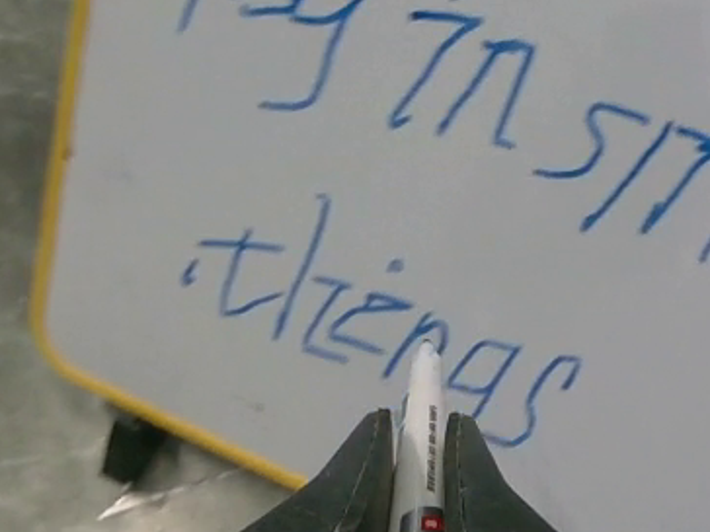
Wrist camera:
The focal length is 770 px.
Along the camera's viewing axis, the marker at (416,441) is 14.5 cm out.
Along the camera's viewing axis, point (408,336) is 29.5 cm out.
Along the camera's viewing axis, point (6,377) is 39.6 cm out.
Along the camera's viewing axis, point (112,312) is 33.7 cm out.
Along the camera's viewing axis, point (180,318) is 32.7 cm out.
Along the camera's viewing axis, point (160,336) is 33.2 cm out.
